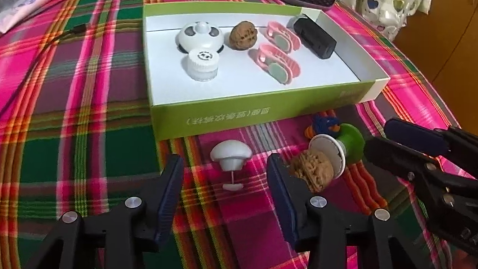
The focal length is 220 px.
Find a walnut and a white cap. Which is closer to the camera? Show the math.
Walnut: pixel (243, 35), depth ≈ 21.3 cm
White cap: pixel (201, 61), depth ≈ 17.8 cm
Depths: 17.8 < 21.3
Closer: white cap
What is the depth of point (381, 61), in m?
0.295
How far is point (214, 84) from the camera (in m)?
0.191
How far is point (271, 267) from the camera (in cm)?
10.2
